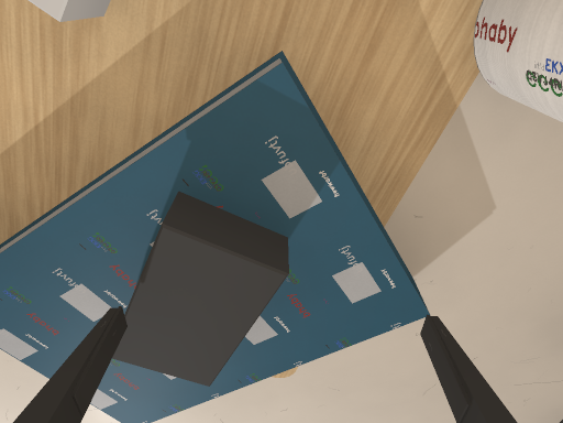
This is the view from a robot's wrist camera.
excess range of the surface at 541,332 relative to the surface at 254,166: 0.08m
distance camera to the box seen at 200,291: 0.12m
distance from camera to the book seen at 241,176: 0.12m
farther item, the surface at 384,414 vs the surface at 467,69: The surface at 384,414
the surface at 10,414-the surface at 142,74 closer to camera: The surface at 142,74
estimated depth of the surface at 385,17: 0.12m
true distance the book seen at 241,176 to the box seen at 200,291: 0.04m
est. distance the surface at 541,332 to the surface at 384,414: 0.12m
